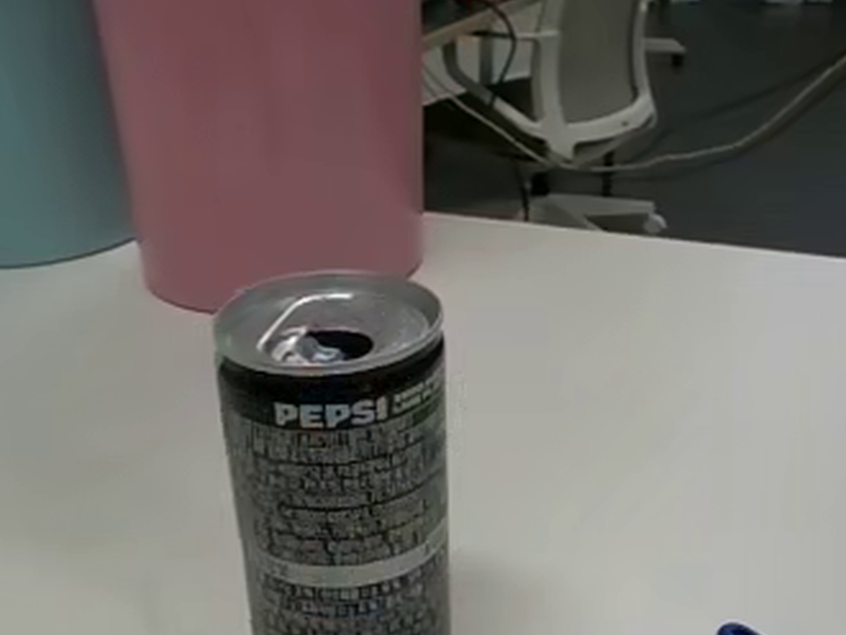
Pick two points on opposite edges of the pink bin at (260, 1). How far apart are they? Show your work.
Real span ≈ 14.5 cm
Edges: (105, 59), (419, 29)
Span in the image = √((419 − 105)² + (59 − 29)²) = 315 px
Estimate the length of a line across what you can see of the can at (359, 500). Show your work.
Real span ≈ 4.8 cm
Edges: (237, 506), (444, 496)
Span in the image = √((444 − 237)² + (506 − 496)²) = 207 px
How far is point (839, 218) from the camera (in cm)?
292.4
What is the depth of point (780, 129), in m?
3.765
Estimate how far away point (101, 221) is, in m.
0.578
